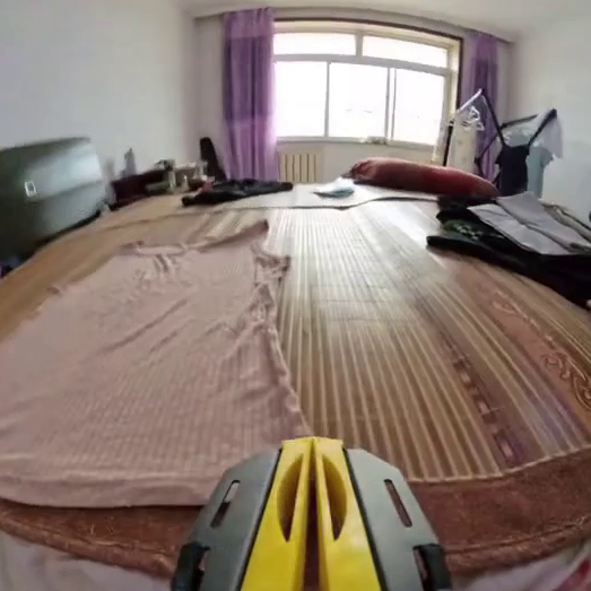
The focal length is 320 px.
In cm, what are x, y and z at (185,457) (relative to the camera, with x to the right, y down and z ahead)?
(-8.7, 11.8, 21.2)

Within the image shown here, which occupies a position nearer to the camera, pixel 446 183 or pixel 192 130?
pixel 446 183

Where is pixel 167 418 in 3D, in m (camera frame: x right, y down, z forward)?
(-0.115, 0.102, 0.253)

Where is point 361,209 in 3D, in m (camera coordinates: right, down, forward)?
(0.210, -0.290, 1.054)

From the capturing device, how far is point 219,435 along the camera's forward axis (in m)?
0.23

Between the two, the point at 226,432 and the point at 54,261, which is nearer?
the point at 226,432

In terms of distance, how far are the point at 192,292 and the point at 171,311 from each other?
6.8 centimetres

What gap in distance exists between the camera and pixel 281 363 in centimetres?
31.8

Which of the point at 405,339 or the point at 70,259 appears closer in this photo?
the point at 405,339

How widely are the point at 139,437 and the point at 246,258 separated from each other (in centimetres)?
46.6

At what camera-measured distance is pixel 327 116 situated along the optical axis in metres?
4.16

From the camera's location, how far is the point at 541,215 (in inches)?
26.44

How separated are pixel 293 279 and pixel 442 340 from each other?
0.27 m

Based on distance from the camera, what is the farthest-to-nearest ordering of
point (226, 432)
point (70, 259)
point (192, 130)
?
point (192, 130) > point (70, 259) > point (226, 432)

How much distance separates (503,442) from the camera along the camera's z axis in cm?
19.5

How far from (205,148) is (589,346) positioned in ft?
15.25

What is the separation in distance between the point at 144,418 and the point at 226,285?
30.3cm

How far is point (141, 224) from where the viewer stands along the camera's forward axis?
1153 mm

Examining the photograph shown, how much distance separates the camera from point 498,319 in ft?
1.11

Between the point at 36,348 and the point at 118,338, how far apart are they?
0.16 meters

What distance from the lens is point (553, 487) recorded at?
0.14 metres

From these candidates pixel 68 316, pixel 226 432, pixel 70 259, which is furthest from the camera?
pixel 70 259

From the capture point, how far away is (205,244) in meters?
0.77
